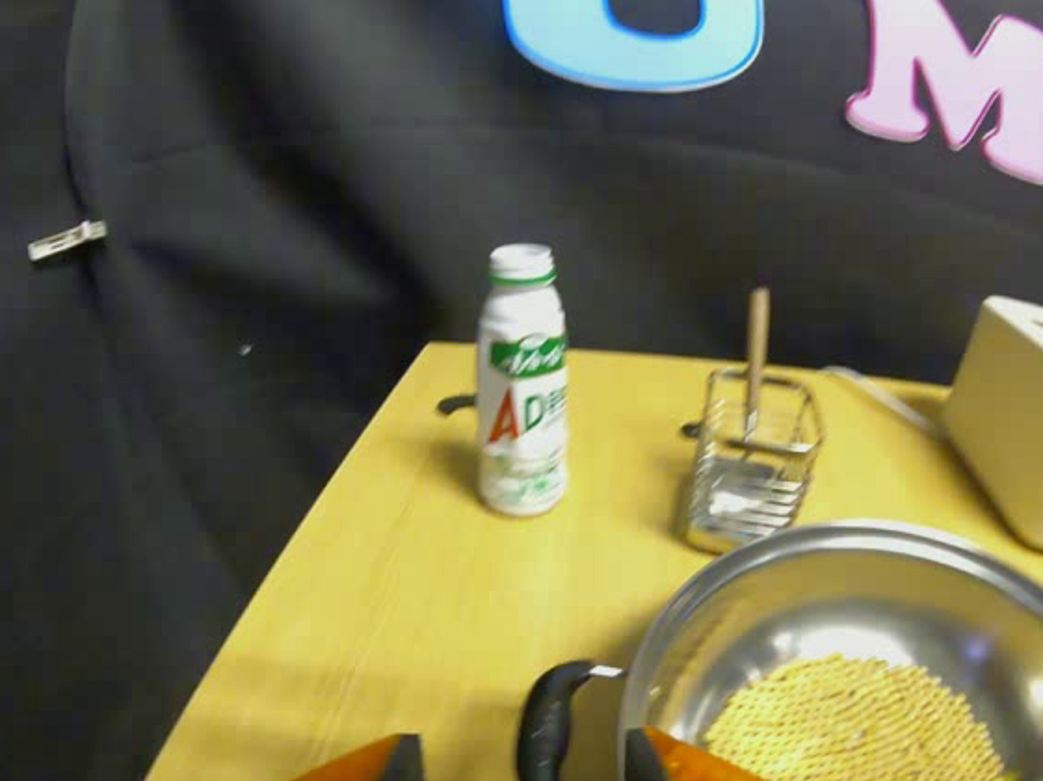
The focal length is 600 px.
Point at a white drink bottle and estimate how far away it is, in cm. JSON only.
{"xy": [521, 383], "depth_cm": 34.1}
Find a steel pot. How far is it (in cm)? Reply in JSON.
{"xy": [910, 607], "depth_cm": 27.7}
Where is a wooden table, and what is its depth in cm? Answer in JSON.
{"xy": [370, 625], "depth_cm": 31.4}
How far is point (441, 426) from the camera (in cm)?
50.0
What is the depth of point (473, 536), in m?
0.385
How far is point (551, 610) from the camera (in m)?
0.334
